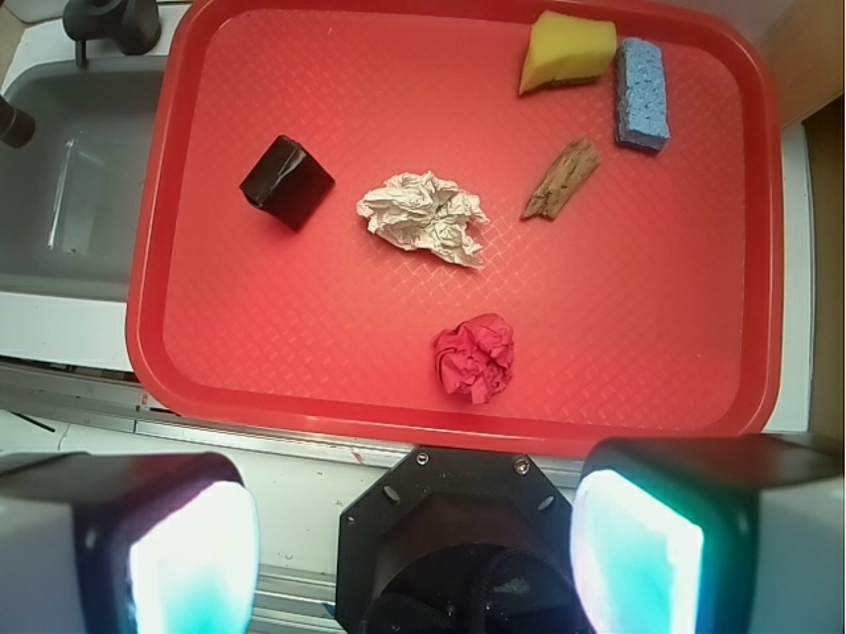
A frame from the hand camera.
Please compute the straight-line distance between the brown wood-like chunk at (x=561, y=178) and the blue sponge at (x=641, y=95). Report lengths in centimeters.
about 7.9 centimeters

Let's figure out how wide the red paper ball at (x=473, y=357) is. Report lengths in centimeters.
about 4.8 centimeters

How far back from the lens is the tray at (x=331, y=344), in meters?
about 0.285 meters

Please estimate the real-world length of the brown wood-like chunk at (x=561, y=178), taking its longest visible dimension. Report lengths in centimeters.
about 6.3 centimeters

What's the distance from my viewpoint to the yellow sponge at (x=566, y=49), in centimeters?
about 26.8 centimeters

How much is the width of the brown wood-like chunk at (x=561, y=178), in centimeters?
about 2.2 centimeters

